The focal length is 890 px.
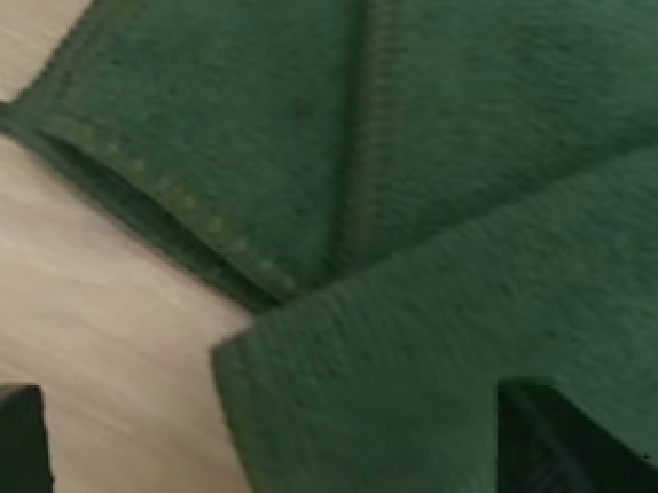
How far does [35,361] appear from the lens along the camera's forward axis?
0.165 m

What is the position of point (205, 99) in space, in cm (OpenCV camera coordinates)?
(-2.4, -2.9, 17.3)

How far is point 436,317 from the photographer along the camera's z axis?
0.150 m

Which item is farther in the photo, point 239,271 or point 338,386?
point 239,271

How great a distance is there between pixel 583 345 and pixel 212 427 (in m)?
0.068

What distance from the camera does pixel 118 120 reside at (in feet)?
0.563

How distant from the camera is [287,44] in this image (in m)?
0.178

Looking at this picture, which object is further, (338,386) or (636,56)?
(636,56)

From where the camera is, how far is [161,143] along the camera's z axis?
0.560 feet

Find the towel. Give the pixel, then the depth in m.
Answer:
(583, 90), 0.175 m

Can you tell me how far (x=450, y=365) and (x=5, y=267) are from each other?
0.084 metres

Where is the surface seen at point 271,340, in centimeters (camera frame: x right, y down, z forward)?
(-0.9, 1.5, 14.8)

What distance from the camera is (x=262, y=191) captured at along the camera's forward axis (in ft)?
0.557

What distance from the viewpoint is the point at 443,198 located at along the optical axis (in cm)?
16.7

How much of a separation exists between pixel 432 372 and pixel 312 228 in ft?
0.123

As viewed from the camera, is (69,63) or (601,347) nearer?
(601,347)

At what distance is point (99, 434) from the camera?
16.3 centimetres

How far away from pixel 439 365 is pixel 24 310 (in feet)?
0.252
